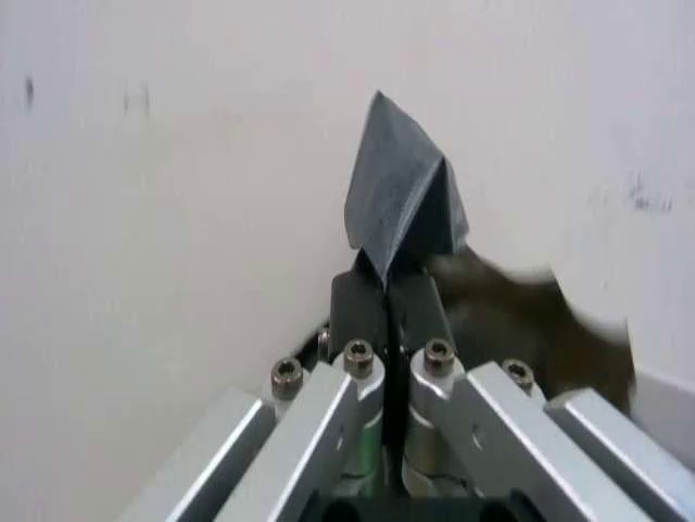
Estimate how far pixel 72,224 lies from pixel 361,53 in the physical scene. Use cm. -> 36.0 cm.
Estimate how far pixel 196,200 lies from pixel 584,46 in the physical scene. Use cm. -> 64.7 cm.
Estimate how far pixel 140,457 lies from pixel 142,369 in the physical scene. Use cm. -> 7.6 cm.
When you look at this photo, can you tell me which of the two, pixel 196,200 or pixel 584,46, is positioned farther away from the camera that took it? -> Pixel 584,46.
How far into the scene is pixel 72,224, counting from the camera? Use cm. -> 35.4 cm.
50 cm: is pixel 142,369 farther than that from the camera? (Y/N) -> N.
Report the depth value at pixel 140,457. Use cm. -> 39.1 cm.
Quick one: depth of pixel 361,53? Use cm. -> 45.4 cm.
